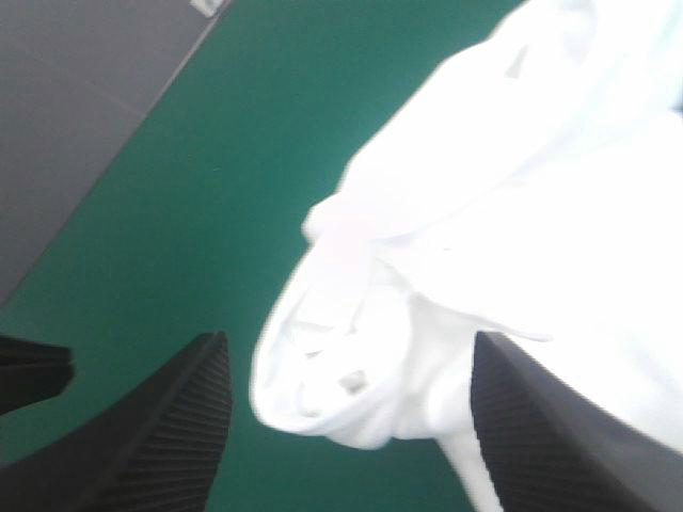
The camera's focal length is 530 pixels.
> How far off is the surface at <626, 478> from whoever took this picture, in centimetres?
6.5
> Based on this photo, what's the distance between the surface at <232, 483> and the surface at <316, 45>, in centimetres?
31.3
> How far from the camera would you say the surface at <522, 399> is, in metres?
0.091
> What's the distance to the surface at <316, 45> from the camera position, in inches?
16.2
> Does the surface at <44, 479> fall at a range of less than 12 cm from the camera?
yes
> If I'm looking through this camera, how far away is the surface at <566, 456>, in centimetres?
7.5
